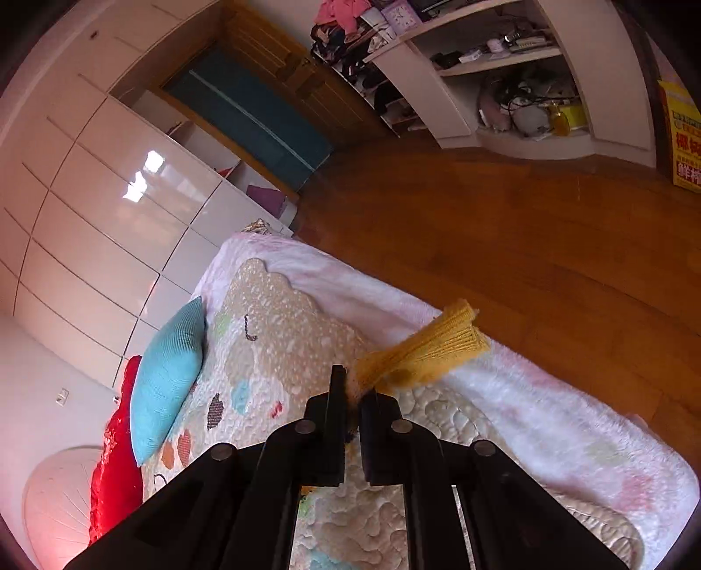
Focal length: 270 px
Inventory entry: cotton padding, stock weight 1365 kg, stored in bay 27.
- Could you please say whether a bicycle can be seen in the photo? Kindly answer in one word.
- No
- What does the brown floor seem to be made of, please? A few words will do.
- Wood or wood-look boards
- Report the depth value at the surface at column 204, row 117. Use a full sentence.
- The depth of the surface at column 204, row 117 is 200.8 centimetres.
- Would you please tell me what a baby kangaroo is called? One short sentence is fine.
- A baby kangaroo is called a joey.
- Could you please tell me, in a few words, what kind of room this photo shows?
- A bedroom
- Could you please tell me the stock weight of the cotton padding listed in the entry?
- The stock weight of the cotton padding is 1365 kg.
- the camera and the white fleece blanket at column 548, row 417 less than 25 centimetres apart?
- Yes.
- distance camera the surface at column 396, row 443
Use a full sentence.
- In this image, the depth of the surface at column 396, row 443 is roughly 7.4 centimetres.
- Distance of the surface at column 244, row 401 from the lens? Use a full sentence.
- The surface at column 244, row 401 lies at roughly 35.1 centimetres from the camera.
